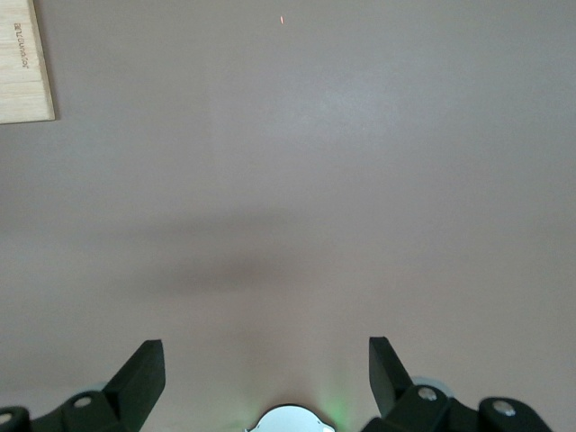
The estimated depth of the point at [31, 258] from the camera is 67.4 cm.
Seen from the camera, the point at [230, 258] lies at a depth of 66.8 cm.
Along the camera's viewing axis, the point at [266, 216] is 65.2 cm out.
In this image, the depth of the point at [274, 415] is roughly 70.7 cm.
Between the point at [247, 397] and the point at [23, 130], the one that lies farther from the camera is the point at [247, 397].
The segment joining the point at [247, 397] and the point at [31, 258] has a length of 51.2 cm.
